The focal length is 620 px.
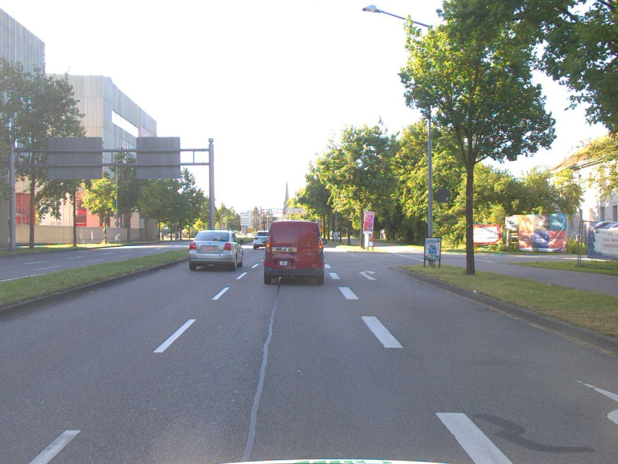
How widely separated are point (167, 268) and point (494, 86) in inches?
533

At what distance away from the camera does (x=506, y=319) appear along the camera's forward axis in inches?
442

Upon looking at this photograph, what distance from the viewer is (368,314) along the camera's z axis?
11.7 m

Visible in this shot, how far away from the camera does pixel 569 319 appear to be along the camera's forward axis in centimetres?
1016

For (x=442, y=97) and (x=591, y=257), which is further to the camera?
(x=591, y=257)

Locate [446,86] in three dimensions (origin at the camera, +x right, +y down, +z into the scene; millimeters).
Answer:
(4176, -4207, 18913)

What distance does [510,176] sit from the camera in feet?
181

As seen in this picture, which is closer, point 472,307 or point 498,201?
point 472,307

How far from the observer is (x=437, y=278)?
18895mm

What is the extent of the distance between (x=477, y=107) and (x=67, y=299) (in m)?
12.5

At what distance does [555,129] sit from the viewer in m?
19.4

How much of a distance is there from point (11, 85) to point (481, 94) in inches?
1554

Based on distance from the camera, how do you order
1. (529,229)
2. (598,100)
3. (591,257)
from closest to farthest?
(598,100) → (591,257) → (529,229)

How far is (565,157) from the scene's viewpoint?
24767mm

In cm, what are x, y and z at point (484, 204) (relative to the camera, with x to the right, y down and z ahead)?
(1458, -220, 5171)

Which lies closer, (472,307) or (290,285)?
(472,307)

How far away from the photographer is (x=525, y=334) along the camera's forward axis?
9585 millimetres

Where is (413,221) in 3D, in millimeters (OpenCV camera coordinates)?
(10216, -1000, 60900)

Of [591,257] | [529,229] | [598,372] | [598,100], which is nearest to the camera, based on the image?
[598,372]

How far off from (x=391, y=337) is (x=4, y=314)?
6345mm

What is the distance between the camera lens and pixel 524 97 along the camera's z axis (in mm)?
19245

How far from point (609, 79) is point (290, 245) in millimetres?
9189

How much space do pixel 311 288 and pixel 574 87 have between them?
8.19 meters
